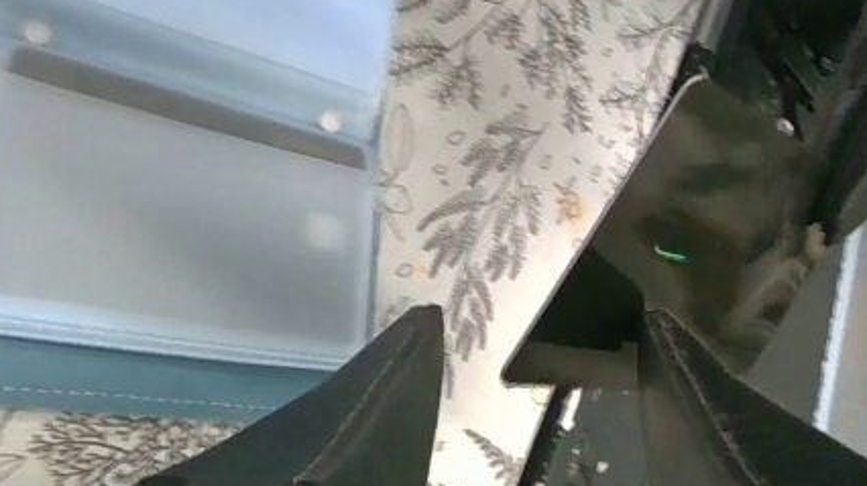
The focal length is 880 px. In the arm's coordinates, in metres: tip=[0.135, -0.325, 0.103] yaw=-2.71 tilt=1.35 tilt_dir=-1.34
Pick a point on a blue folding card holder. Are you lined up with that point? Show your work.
Blue folding card holder: pixel (133, 273)
Spot straight below the gripper: (289, 395)
Error right in the image ≈ -0.043 m
Error up in the image ≈ 0.019 m
Image right, in the arm's axes = (cos(yaw), sin(yaw)) = (cos(-2.71), sin(-2.71)) = (-0.908, -0.418)
Image up, in the arm's axes = (-sin(yaw), cos(yaw)) = (0.418, -0.908)
Move = error right × image right + error up × image up = -0.043 × (-0.908, -0.418) + 0.019 × (0.418, -0.908) = (0.047, 0.001) m
Target = tip + move = (0.135, -0.325) + (0.047, 0.001) = (0.182, -0.324) m
Distance to move = √(0.047² + 0.001²) = 0.047 m
Lined up (within 0.02 m)? 0.047 ≥ 0.02, so no
